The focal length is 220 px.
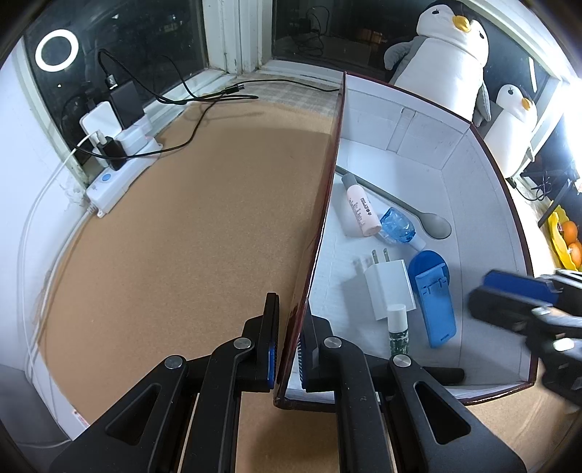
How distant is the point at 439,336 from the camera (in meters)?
0.153

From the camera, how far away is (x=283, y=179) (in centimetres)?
24.5

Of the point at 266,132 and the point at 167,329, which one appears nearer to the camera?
the point at 167,329

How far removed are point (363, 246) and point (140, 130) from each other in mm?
302

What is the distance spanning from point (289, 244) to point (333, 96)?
0.333 meters

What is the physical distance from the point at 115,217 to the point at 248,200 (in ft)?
0.561

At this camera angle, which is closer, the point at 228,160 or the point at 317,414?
the point at 317,414

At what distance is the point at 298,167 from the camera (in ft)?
0.839

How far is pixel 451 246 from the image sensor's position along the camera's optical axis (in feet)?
0.703

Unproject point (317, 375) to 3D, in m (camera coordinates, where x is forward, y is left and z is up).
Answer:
(0.067, -0.011, -0.046)

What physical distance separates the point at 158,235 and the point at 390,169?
292 millimetres

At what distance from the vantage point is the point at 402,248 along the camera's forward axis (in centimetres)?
20.9

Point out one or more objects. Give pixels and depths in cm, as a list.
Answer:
- white cap (397, 329): 14.6 cm

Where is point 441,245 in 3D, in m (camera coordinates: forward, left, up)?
(0.214, -0.179, -0.004)

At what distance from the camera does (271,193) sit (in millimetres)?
235

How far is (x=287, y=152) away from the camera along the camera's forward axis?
0.267 meters

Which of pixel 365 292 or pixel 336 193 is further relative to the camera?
pixel 336 193

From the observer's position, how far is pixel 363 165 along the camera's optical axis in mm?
263
